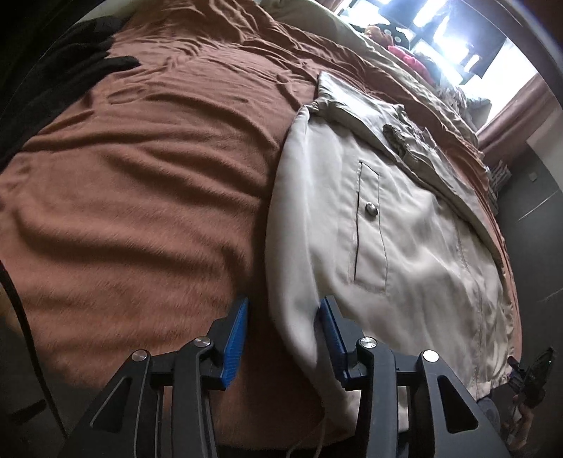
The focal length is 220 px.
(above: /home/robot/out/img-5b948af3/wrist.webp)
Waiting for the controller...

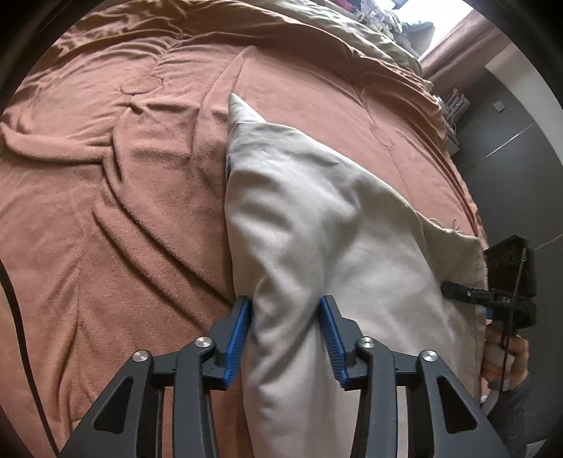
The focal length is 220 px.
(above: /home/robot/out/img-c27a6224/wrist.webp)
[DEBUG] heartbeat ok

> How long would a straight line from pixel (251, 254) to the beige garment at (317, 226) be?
3.9 cm
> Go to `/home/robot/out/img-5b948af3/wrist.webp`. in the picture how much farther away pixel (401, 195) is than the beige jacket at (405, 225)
3.5 cm
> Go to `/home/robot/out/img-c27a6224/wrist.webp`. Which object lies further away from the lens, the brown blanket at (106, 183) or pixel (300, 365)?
the brown blanket at (106, 183)
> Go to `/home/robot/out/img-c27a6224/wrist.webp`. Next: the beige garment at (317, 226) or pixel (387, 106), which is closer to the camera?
the beige garment at (317, 226)
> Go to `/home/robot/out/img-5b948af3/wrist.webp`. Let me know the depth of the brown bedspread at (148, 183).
12.2 cm
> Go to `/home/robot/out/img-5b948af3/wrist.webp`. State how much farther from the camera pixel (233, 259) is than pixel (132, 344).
4.5 cm
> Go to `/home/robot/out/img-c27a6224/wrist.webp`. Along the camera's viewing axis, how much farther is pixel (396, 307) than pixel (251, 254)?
3.2 cm
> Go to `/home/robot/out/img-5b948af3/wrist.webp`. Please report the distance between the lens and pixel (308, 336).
10.1 cm
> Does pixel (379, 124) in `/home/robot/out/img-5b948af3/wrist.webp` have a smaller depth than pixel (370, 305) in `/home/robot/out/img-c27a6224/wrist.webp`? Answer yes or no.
no
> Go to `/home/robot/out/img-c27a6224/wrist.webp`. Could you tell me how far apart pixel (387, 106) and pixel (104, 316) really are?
60.1 cm
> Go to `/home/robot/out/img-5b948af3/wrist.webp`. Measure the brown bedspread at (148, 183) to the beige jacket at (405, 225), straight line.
22.8 cm
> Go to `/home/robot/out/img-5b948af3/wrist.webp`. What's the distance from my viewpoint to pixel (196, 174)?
14.1 cm
